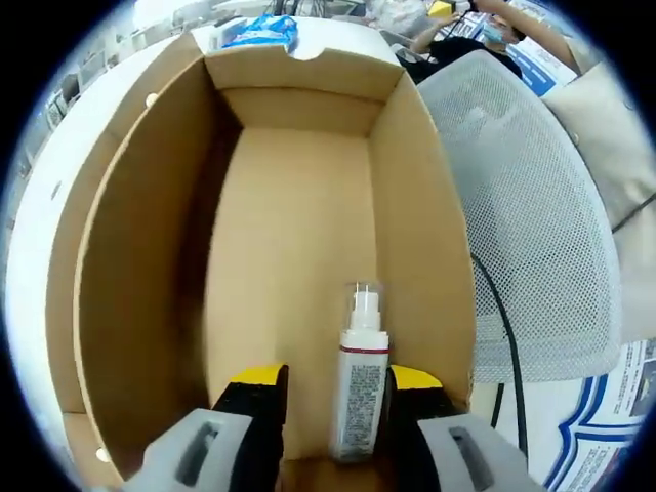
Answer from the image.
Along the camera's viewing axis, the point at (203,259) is 13 centimetres out.
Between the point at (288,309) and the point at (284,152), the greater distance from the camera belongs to the point at (284,152).
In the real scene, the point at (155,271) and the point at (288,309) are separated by 9 centimetres, point to point.
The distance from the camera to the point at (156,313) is 9 centimetres.
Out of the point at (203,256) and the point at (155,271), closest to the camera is the point at (155,271).
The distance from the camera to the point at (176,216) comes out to 11 centimetres.
